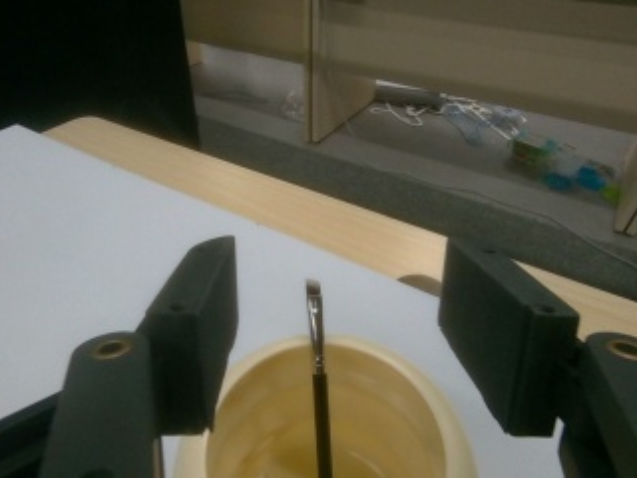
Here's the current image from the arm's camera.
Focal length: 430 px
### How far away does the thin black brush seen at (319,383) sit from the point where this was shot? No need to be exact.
0.17 m

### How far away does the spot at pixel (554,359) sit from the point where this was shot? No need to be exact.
0.07 m

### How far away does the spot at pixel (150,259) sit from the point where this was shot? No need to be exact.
0.36 m

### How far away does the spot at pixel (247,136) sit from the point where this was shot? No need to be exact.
2.05 m

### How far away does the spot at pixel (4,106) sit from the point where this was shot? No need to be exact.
0.91 m

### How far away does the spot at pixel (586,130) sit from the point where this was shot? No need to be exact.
1.96 m

